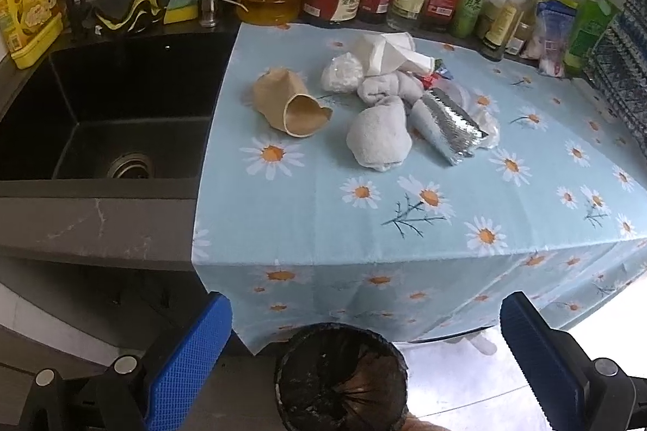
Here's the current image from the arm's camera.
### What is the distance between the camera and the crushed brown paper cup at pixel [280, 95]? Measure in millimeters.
about 330 mm

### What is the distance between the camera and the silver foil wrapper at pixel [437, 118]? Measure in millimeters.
about 370 mm

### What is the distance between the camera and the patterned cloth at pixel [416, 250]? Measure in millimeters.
about 323 mm

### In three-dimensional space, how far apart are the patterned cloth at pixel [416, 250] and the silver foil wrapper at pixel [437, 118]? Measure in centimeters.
about 15.4 cm

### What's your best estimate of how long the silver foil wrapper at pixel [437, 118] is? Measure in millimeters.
about 88 mm

